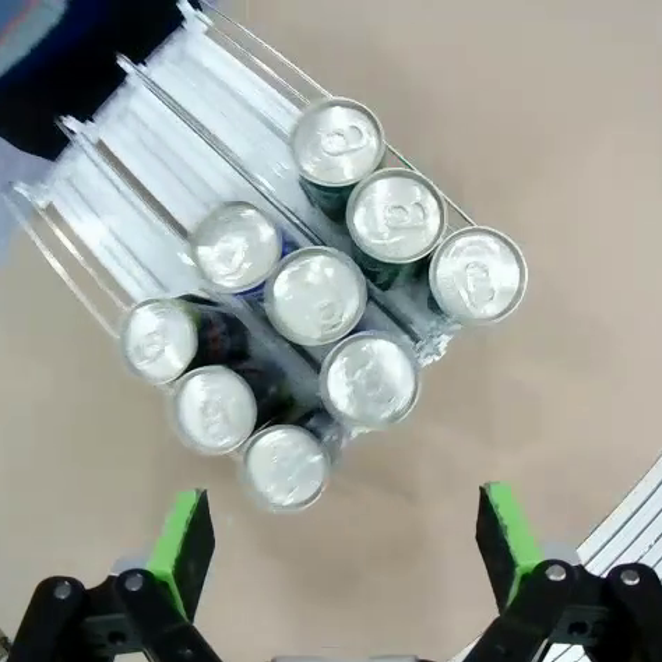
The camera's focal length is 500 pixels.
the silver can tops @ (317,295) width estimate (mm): 50
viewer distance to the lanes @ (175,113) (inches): 16
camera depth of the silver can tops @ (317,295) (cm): 26
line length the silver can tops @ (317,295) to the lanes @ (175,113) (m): 0.27
